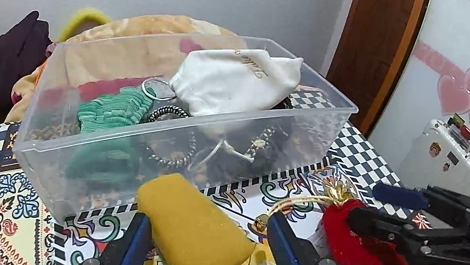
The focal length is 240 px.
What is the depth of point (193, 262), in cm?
10.0
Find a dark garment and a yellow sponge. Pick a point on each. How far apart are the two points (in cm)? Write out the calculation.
Dark garment: pixel (18, 53), depth: about 51.9 cm
Yellow sponge: pixel (197, 240), depth: about 10.7 cm
Gap in the image plane: about 69.9 cm
Depth gap = 51.9 - 10.7 = 41.2 cm
Distance = sqrt(gap in the image plane^2 + depth gap^2) = sqrt(69.9^2 + 41.2^2) = 81.1 cm
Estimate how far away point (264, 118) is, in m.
0.146
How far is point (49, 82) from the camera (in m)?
0.148
